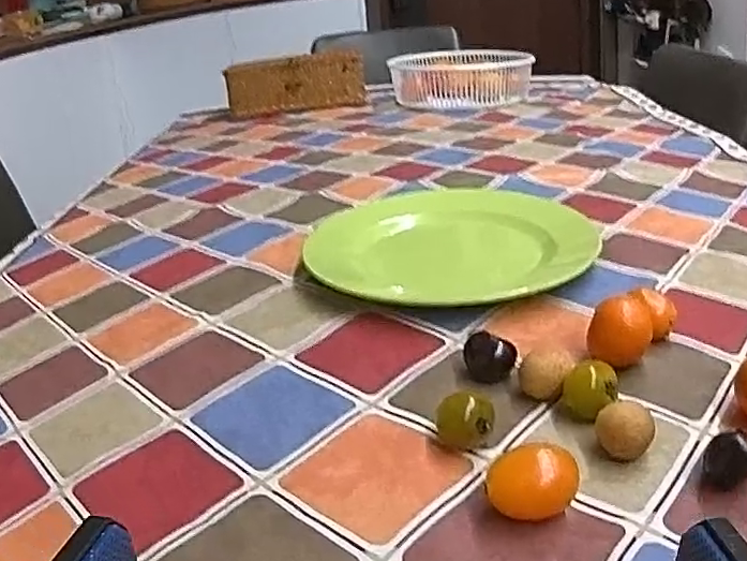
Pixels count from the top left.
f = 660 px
Question: To tow the big orange located at 618,335 closer to the centre of the photo, which side of it should the rope be tied to, right or left?
Answer: left

Question: In photo terms, if a rope tied to the small orange located at 535,480 is pulled rightwards, does the small orange located at 535,480 move away from the centre or toward the centre?
Answer: away from the centre

